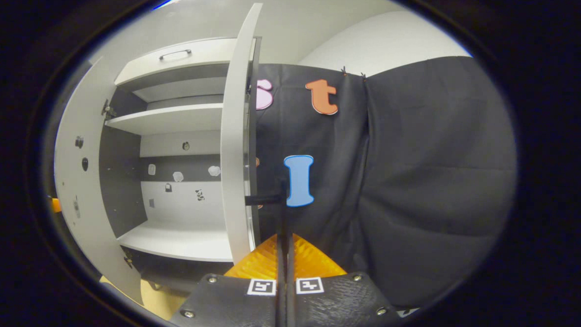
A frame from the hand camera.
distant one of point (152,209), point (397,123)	Point (397,123)
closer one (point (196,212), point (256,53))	Point (256,53)
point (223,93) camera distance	54.3 centimeters
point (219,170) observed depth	60.6 centimeters
